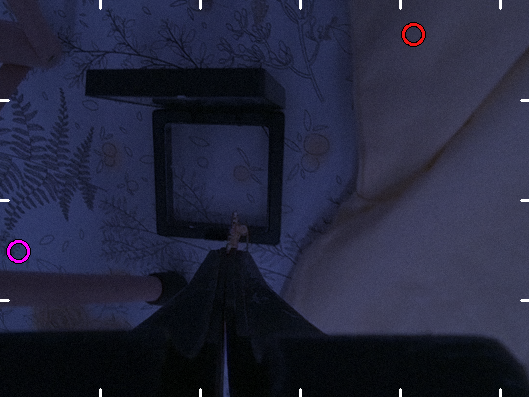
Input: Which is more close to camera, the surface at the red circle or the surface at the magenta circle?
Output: the surface at the red circle
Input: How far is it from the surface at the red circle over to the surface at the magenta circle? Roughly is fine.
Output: 26 centimetres
